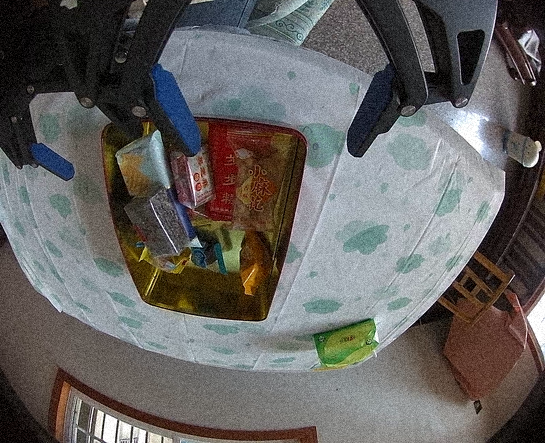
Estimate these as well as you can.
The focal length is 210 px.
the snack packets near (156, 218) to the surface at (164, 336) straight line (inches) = 15.6
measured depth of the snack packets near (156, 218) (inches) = 5.8
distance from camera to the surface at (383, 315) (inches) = 14.5
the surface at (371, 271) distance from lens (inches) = 11.4
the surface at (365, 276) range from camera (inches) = 11.5
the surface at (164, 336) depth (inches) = 14.7
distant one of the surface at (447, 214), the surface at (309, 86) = surface at (447, 214)
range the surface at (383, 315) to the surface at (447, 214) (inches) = 10.1
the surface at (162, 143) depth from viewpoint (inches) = 6.1
